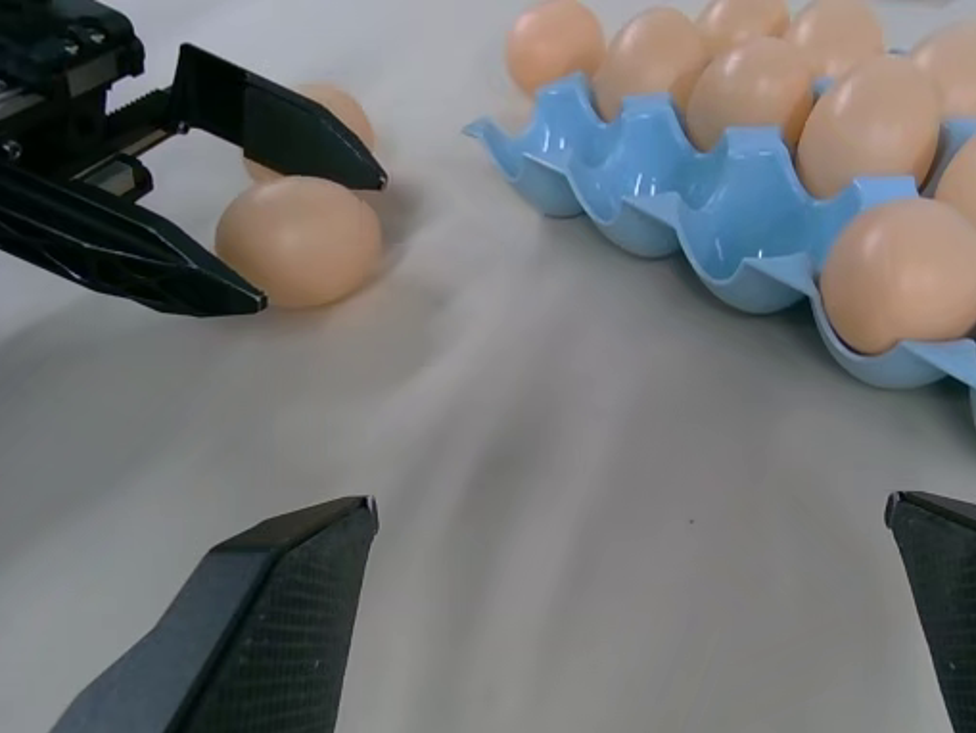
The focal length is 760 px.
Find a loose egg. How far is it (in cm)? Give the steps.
Position in the image: (298, 238)
Endpoints: (215, 243), (382, 243)
Size in pixels = 382 - 215 = 167 px
Actual size ≈ 5.2 cm
Depth = focal length * actual size / size in pixels = 760 * 5.2 / 167 = 23.7 cm
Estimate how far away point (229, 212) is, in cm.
24.0
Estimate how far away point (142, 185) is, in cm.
25.4
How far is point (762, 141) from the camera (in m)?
0.242
